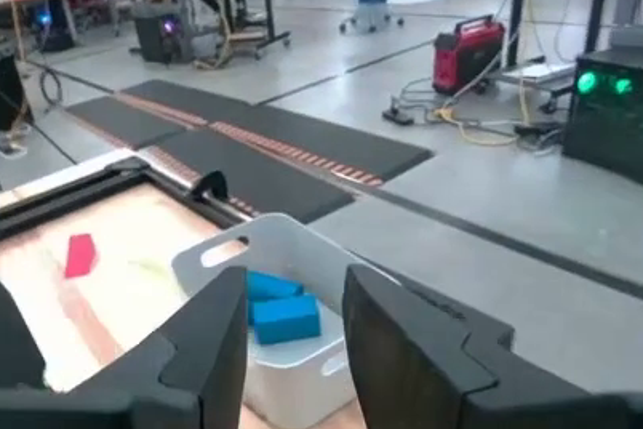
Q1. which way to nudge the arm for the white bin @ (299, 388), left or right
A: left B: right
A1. B

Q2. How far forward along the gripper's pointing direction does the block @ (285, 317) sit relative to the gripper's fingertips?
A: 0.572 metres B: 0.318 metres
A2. B

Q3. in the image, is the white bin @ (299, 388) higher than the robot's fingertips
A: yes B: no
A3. B

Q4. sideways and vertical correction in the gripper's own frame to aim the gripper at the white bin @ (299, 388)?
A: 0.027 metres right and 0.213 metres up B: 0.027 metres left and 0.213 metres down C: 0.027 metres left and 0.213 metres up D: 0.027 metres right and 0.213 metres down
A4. D

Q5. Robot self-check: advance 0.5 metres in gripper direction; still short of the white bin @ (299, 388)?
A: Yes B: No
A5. B

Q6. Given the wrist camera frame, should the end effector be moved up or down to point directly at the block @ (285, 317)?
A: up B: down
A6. B

